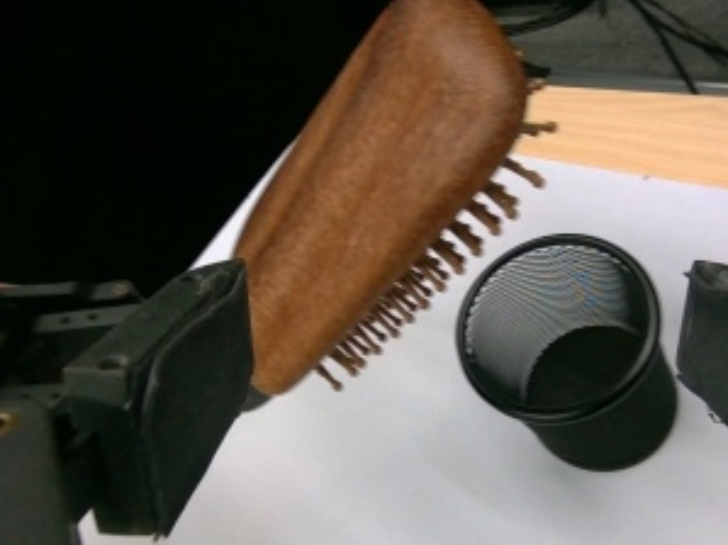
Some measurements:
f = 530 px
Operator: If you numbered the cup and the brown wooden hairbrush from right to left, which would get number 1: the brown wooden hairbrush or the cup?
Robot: the cup
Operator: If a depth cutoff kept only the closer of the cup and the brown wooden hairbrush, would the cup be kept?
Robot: no
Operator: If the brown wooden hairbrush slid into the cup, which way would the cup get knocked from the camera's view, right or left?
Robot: right
